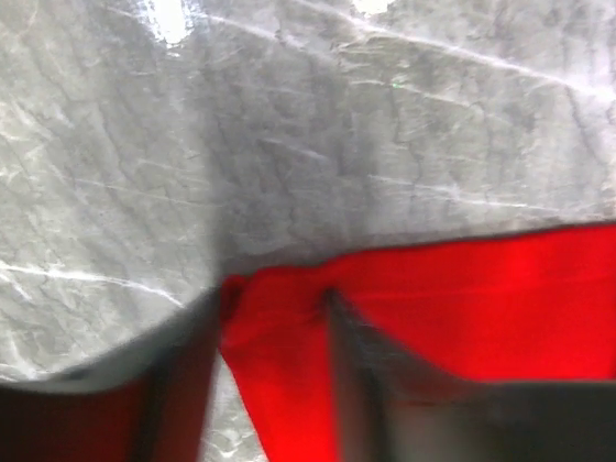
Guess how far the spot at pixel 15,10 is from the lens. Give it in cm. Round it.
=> 10cm.
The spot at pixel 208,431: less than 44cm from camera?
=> Yep.
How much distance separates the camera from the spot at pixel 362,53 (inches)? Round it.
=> 4in.
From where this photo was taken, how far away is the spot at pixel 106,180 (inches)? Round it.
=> 5in.
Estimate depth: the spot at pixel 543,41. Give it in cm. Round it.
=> 11cm.
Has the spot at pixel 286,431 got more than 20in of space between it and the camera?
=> Nope.
